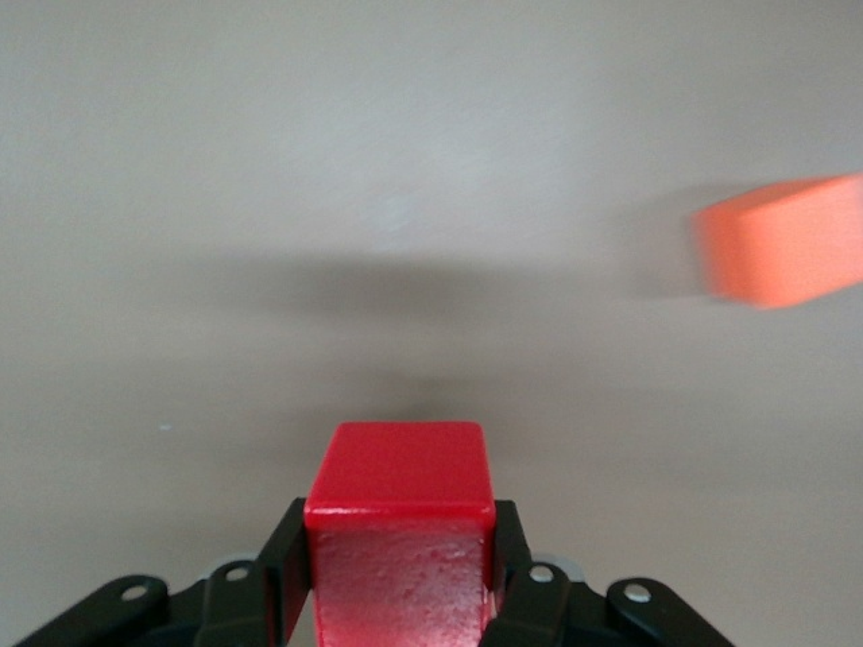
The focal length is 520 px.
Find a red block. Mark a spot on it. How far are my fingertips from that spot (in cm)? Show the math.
Where the fingertips would meet: at (402, 526), depth: about 16.4 cm
Red block: at (399, 504), depth: about 13.9 cm
Forward = object depth - fingertip depth = 13.9 - 16.4 = -2.5 cm
Right of the fingertips: about 0.1 cm
Down from the fingertips: about -1.5 cm
Distance = sqrt(forward^2 + right^2 + down^2) = sqrt((-2.5)^2 + 0.1^2 + (-1.5)^2) = 2.9 cm
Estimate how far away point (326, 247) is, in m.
0.278
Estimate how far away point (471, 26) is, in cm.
25.7
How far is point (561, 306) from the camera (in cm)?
28.8
